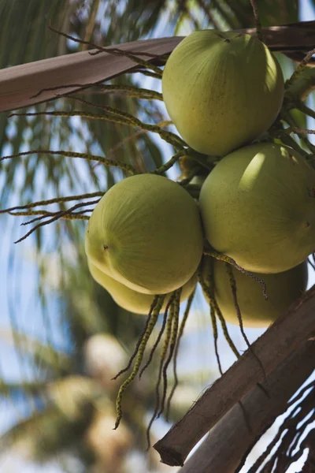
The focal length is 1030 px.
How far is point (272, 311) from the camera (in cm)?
183.9
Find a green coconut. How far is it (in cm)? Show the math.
Pixel: (222, 90)
Edges: (213, 153), (230, 33)
Apparent size = √((230 - 213)² + (153 - 33)²) = 121 px
True size ≈ 20.1 cm
Depth = focal length × true size / apparent size = 1030 × 20.1 / 121 = 171.1 cm
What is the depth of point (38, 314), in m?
2.363
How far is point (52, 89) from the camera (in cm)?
170.3
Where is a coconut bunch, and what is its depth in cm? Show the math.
Pixel: (227, 202)
Edges: (184, 299), (248, 35)
Apparent size = √((248 - 184)² + (299 - 35)²) = 272 px
True size ≈ 44.6 cm
Depth = focal length × true size / apparent size = 1030 × 44.6 / 272 = 168.9 cm
